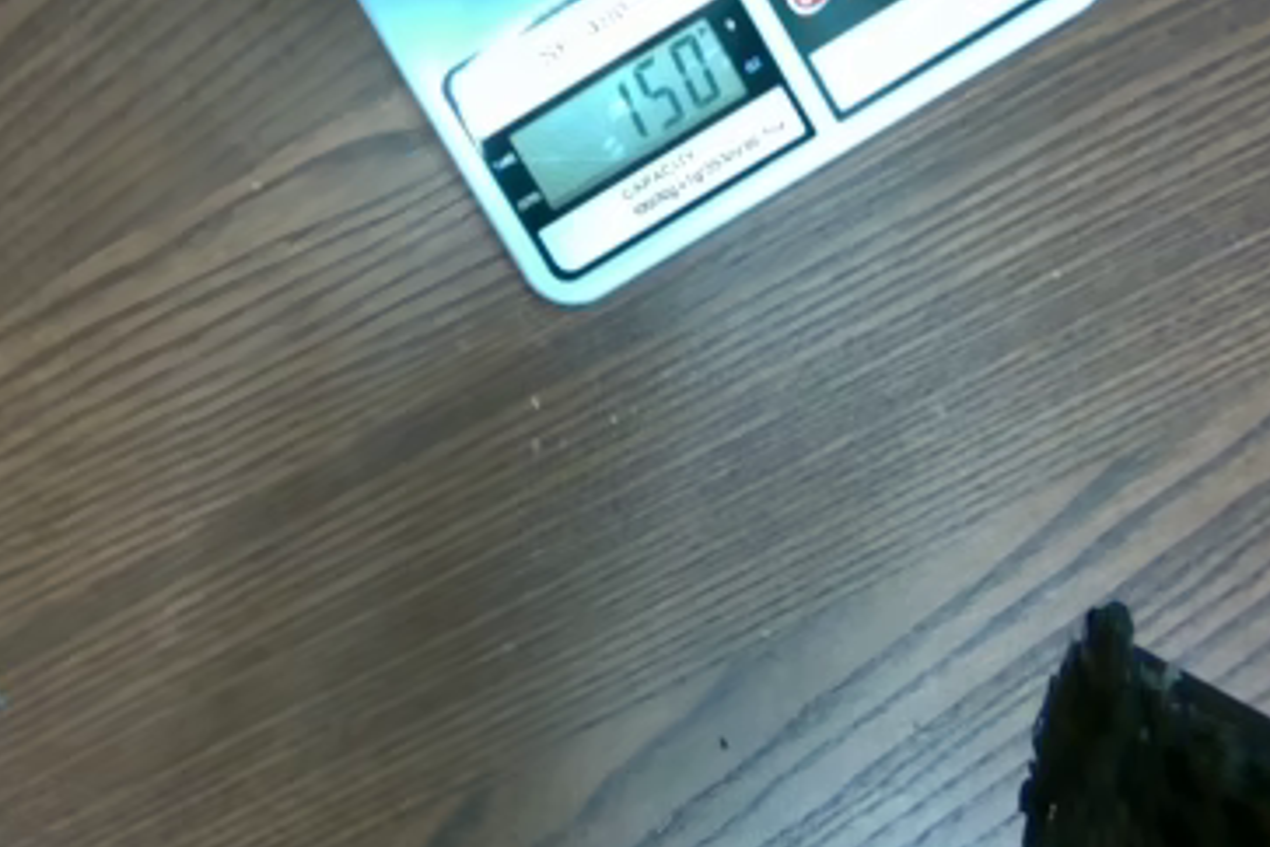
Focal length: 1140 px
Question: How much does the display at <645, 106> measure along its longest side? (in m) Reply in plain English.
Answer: Measured end to end, the display at <645, 106> is approximately 0.052 metres.

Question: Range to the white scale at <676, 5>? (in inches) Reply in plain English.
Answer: The camera sees the white scale at <676, 5> at a depth of 10.1 inches.

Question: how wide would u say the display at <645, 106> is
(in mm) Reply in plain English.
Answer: The width across the display at <645, 106> works out to 20 millimetres.

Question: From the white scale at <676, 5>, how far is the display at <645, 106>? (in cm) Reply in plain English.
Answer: Straight-line distance, the white scale at <676, 5> to the display at <645, 106>: 2.4 centimetres.

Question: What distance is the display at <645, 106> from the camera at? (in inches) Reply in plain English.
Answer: The camera is separated from the display at <645, 106> by 10.2 inches.

